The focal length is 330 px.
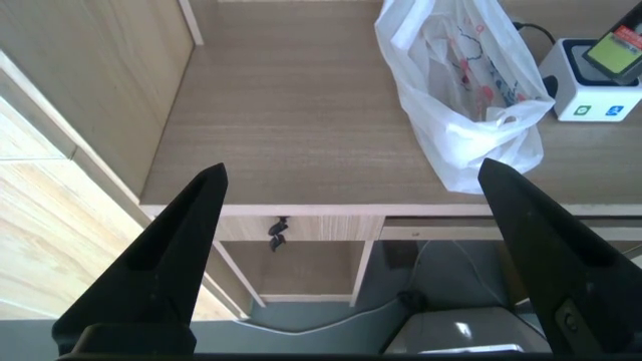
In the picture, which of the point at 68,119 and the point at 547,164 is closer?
the point at 68,119

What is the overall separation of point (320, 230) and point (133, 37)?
346 millimetres

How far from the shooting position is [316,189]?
41.6 cm

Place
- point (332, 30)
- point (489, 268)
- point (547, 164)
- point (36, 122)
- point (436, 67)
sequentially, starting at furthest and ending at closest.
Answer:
1. point (489, 268)
2. point (332, 30)
3. point (436, 67)
4. point (547, 164)
5. point (36, 122)

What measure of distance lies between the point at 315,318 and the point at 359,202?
699 mm

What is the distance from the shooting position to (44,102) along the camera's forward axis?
0.272 m

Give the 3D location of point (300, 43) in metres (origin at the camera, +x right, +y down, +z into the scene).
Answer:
(-0.038, -0.256, 0.585)

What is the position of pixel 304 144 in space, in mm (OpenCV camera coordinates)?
(-24, -60, 457)

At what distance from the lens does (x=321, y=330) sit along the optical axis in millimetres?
979

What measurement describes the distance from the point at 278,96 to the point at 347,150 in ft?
0.483

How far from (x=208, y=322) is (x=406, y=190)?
82.8cm

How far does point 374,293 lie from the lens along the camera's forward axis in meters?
1.029

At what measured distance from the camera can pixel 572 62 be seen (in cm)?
46.4

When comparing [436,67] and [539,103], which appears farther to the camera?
[436,67]

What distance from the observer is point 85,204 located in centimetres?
37.7

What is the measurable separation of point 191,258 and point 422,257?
3.518 ft

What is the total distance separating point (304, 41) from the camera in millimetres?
587

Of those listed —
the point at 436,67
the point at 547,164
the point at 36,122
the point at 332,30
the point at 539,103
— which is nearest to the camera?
the point at 36,122

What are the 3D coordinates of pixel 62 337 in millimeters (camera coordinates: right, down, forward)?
(-52, 29, 66)

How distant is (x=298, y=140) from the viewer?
460mm

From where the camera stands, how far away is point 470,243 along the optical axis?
1.115 metres

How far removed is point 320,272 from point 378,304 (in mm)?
214

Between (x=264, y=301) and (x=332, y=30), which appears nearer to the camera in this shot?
(x=332, y=30)
